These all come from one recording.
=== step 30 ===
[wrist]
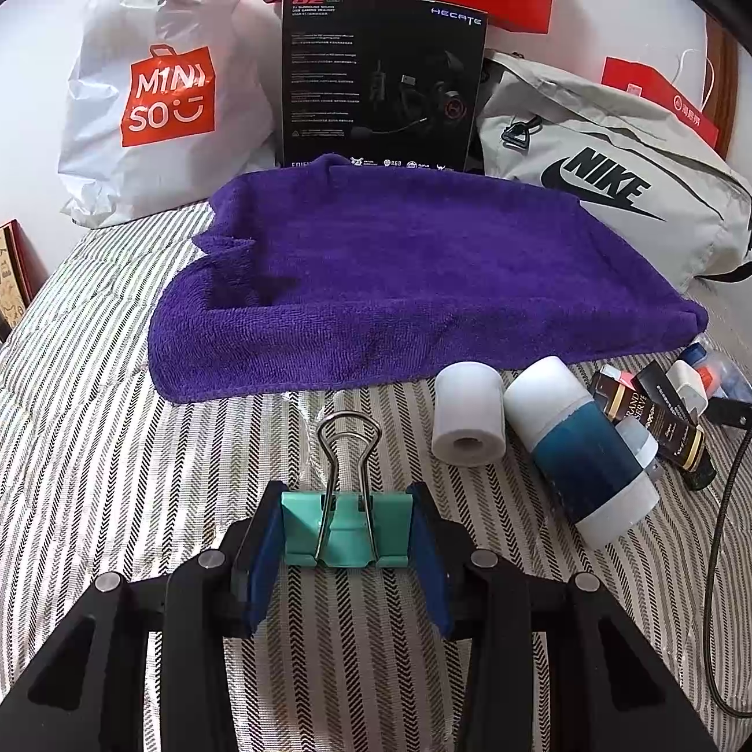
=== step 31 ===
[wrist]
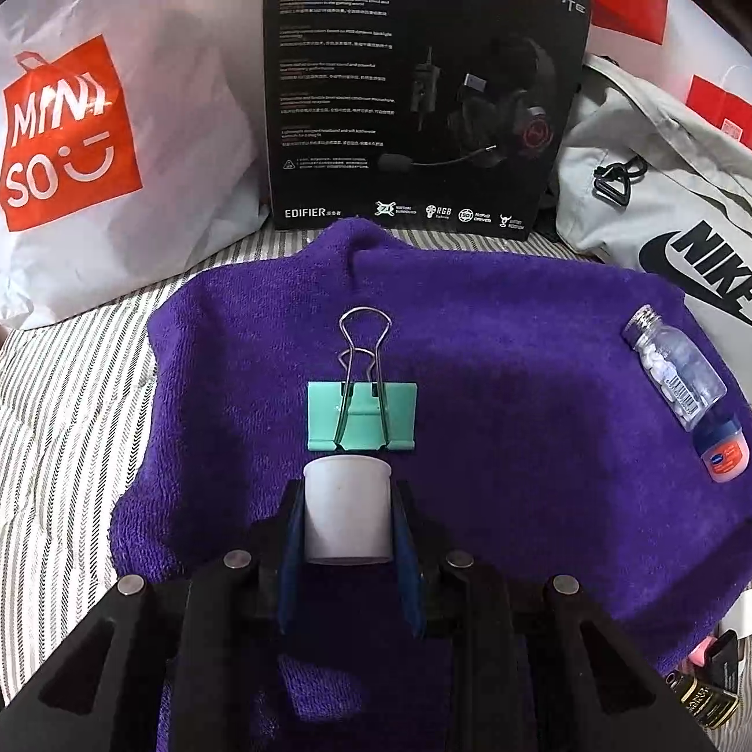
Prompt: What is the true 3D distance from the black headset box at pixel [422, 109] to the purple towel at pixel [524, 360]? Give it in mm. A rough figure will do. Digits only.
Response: 165

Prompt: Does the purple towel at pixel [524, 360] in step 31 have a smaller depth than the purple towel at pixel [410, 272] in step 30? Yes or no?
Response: yes

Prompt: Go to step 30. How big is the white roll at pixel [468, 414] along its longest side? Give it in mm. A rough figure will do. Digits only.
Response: 41

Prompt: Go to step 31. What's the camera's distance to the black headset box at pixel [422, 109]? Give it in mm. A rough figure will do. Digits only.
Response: 161

